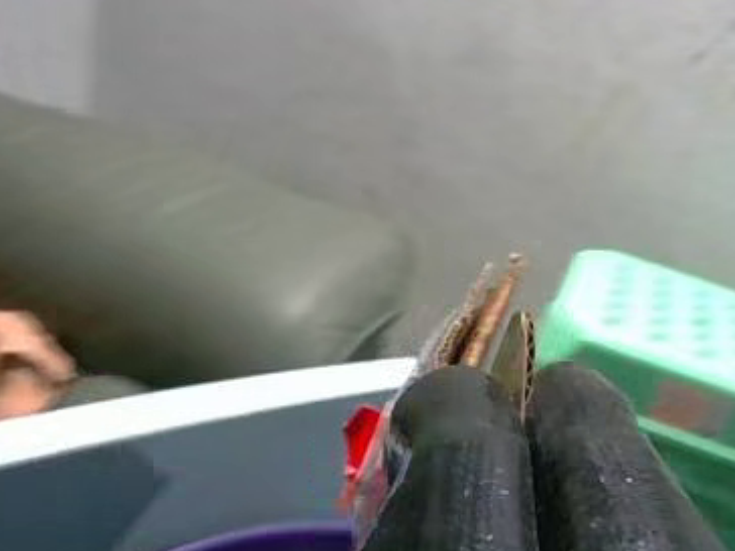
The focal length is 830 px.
> Say which is nearer to the lens: the spot at pixel (19, 447) or the spot at pixel (336, 309). Format: JSON
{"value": "spot at pixel (19, 447)"}
> Report the depth value at the spot at pixel (487, 422). (Unit: centimetres) Format: JSON
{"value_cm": 7.6}
> Which is nearest the camera out of the spot at pixel (47, 287) and the spot at pixel (558, 519)? Format: JSON
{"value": "spot at pixel (558, 519)"}
> Range to the spot at pixel (77, 382), in centimetres? Format: JSON
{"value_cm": 73.5}
> Say the depth of the spot at pixel (412, 459). (Unit: centimetres) Format: JSON
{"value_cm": 7.2}
> how far apart the spot at pixel (77, 382) and the spot at pixel (412, 459)
(Unit: centimetres) Format: JSON
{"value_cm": 71.4}
